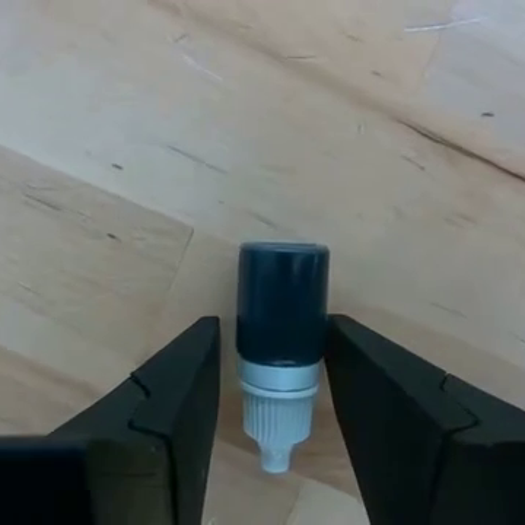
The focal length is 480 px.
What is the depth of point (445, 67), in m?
0.102
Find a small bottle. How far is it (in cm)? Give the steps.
Pixel: (280, 267)
Edges: (240, 356), (320, 360)
Size in pixels = √((320 − 240)² + (360 − 356)²) = 80 px
True size ≈ 1.6 cm
Depth = focal length × true size ÷ size in pixels = 480 × 1.6 ÷ 80 = 9.6 cm
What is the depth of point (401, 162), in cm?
10.5
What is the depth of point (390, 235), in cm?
10.6
